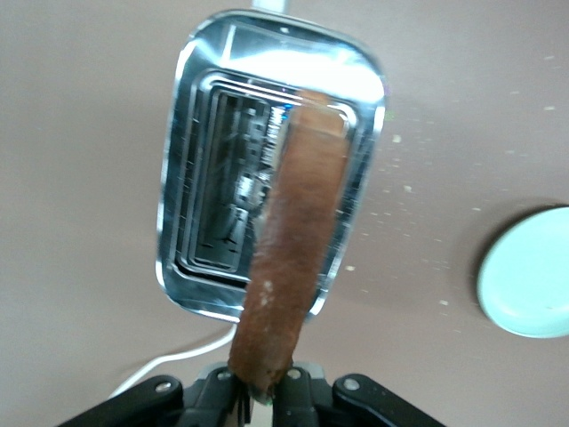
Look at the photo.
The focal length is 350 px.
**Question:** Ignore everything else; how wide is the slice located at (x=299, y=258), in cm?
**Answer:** Around 1.8 cm, I'd say.

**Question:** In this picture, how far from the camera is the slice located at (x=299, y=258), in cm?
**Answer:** About 8.6 cm from the camera.

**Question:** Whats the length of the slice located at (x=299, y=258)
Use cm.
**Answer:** About 8.2 cm.

